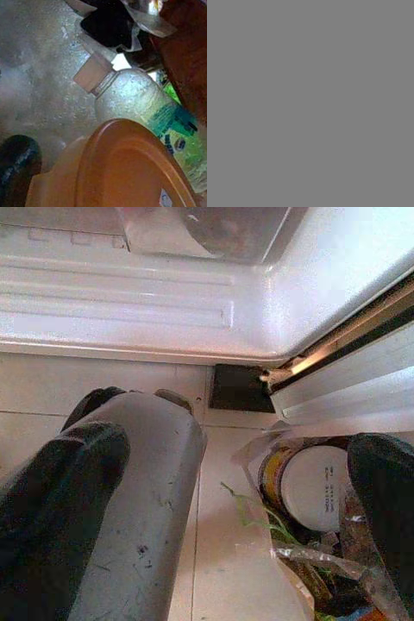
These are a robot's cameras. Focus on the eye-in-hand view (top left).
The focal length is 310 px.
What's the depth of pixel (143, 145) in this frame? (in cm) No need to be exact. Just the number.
16
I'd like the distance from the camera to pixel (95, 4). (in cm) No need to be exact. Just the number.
27
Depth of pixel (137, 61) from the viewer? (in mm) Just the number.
304
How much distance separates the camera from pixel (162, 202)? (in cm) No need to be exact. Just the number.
16
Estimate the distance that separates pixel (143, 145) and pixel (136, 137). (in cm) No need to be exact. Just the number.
1
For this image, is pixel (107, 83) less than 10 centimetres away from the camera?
No
